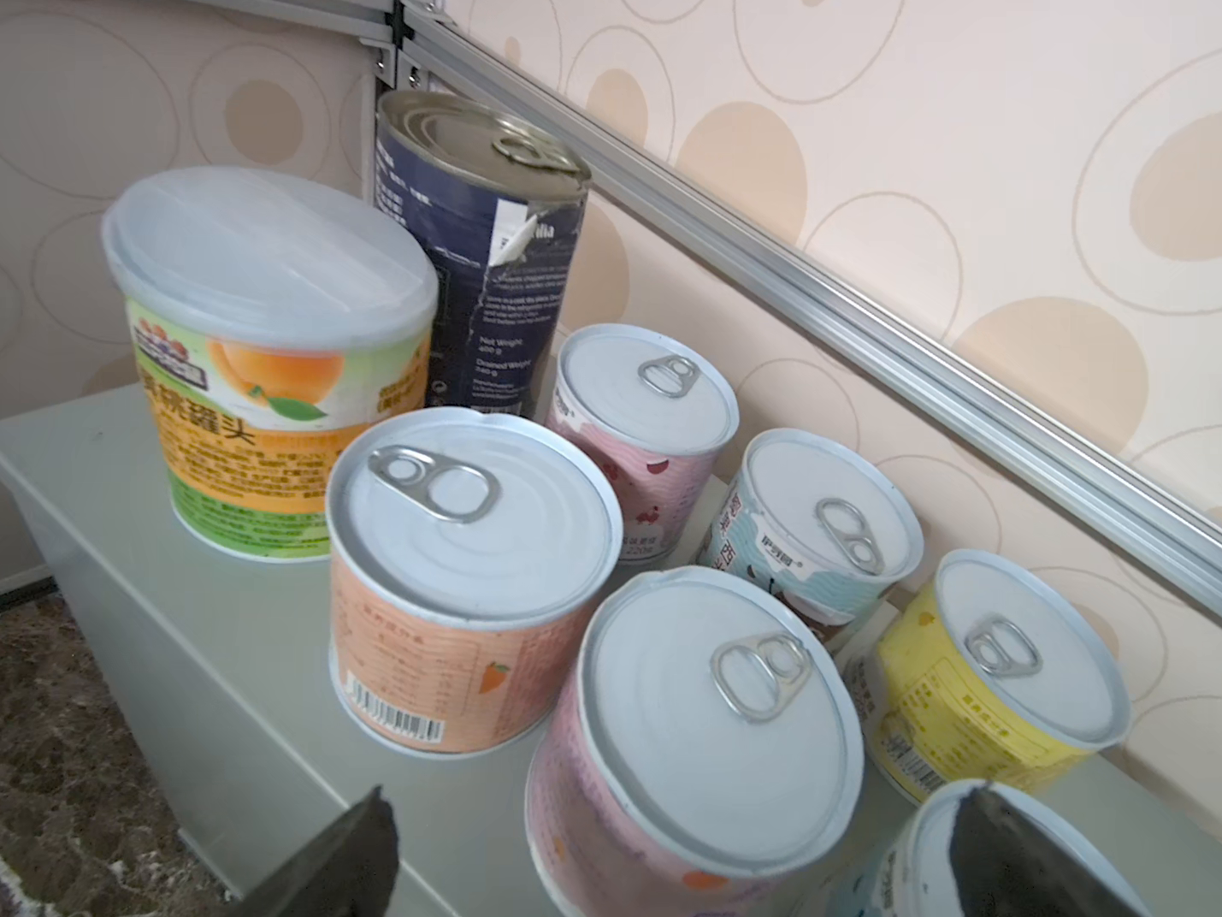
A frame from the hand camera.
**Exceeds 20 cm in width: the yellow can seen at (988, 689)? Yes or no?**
no

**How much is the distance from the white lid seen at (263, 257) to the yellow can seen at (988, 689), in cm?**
23.6

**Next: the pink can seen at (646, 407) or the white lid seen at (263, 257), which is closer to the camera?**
white lid

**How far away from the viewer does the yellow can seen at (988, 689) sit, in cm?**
18.1

